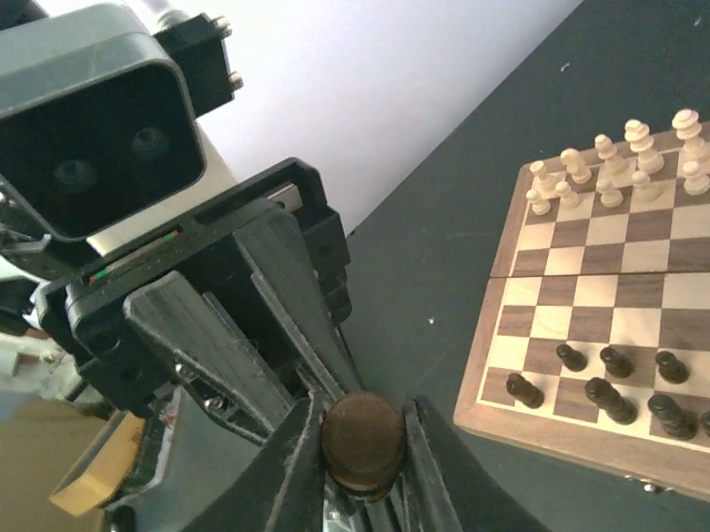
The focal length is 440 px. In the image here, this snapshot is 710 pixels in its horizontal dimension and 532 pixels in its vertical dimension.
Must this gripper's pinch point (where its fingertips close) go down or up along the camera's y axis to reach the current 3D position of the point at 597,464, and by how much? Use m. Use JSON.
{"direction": "down", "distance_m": 0.099}

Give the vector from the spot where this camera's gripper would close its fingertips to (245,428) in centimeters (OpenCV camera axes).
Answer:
(-3.8, 2.0, 4.8)

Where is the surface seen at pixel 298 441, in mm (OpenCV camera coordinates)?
(-8, 28, 69)

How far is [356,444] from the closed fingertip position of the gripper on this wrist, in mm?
15

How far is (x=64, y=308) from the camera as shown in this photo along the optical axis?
13.1cm

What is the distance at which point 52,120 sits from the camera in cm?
8.7

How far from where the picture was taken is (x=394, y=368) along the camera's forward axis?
0.484 metres

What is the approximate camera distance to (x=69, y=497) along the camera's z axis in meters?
0.608

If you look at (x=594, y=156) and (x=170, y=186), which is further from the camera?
(x=594, y=156)

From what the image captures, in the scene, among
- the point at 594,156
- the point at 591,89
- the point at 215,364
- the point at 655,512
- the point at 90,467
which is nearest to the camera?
the point at 215,364

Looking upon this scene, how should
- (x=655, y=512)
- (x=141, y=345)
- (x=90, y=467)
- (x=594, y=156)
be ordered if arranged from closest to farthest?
(x=141, y=345)
(x=655, y=512)
(x=594, y=156)
(x=90, y=467)

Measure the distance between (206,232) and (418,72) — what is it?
1.994ft

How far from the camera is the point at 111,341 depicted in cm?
12.8

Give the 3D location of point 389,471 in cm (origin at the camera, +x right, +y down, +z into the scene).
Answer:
(0.7, 3.8, 8.0)

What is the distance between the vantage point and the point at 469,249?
49.8 cm

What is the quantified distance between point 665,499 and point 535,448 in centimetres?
8.0

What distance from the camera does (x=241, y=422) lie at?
14.4 cm

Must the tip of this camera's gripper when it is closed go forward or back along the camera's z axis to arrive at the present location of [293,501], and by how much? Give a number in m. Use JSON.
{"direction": "back", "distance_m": 0.039}

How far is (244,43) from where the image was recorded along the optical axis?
0.575 m

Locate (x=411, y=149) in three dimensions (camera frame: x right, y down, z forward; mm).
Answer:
(100, -195, 717)

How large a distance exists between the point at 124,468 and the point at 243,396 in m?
0.662

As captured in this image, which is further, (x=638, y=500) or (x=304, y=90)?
(x=304, y=90)

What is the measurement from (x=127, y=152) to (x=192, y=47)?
0.030m

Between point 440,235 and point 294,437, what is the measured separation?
0.494m

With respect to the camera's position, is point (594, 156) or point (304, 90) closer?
point (594, 156)

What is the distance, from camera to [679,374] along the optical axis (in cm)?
27.1

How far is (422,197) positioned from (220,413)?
508 mm
